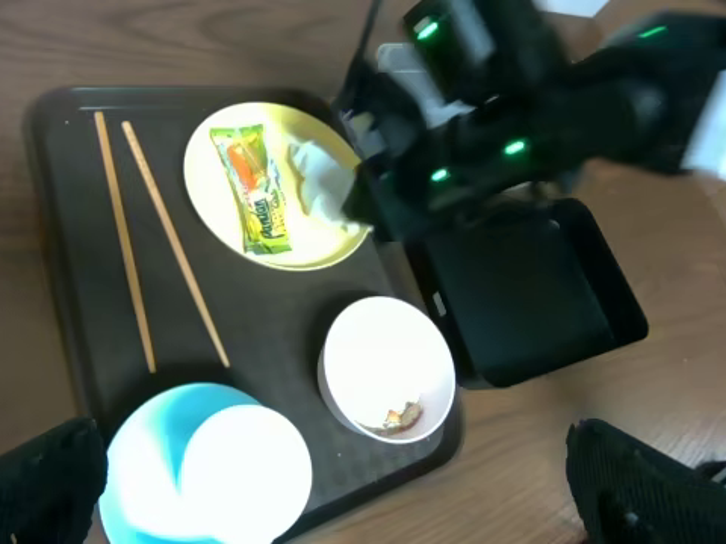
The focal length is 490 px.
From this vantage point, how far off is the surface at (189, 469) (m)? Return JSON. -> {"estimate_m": 0.265}
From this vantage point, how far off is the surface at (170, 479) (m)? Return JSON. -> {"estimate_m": 0.330}
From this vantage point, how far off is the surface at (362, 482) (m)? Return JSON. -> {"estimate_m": 0.395}
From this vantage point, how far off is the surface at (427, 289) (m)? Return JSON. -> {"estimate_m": 0.495}
